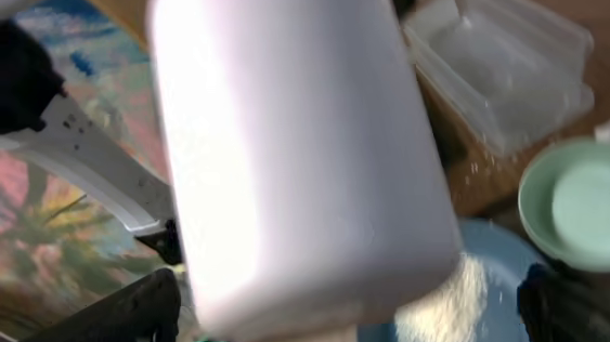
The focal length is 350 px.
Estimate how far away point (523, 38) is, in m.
0.499
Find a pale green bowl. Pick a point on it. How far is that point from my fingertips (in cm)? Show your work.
Where the fingertips would meet: pixel (342, 299), depth ≈ 9.5 cm
Pale green bowl: pixel (598, 200), depth ≈ 35.4 cm
Ahead = object depth − fingertip depth = 35.4 − 9.5 = 25.9 cm
Right of the fingertips ≈ 25.9 cm
Down from the fingertips ≈ -0.4 cm
Total distance = √(ahead² + right² + down²) = √(25.9² + 25.9² + (-0.4)²) = 36.6 cm
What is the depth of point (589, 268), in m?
0.330
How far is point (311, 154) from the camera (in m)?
0.070
